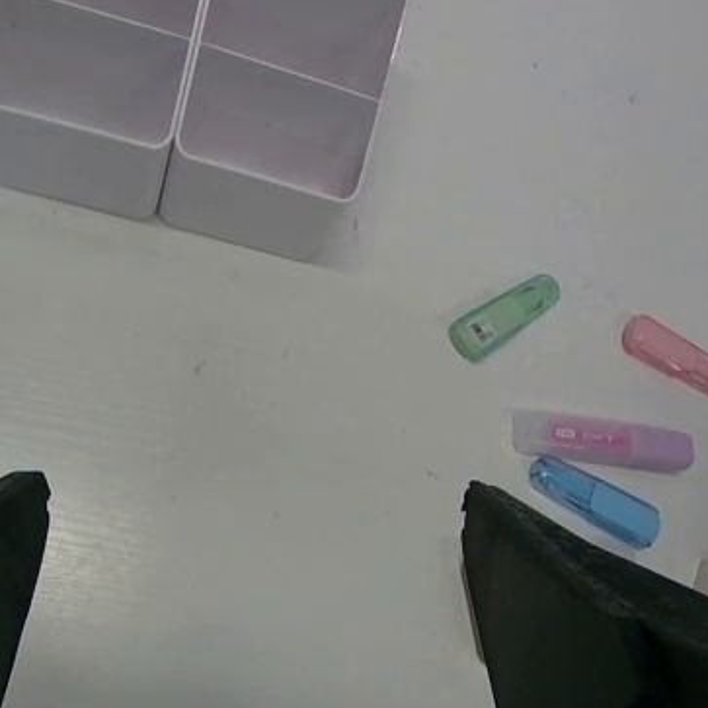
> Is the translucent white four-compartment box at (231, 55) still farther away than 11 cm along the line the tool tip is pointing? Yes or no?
Yes
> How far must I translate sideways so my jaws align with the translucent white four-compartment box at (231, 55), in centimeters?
Left 2.0 cm
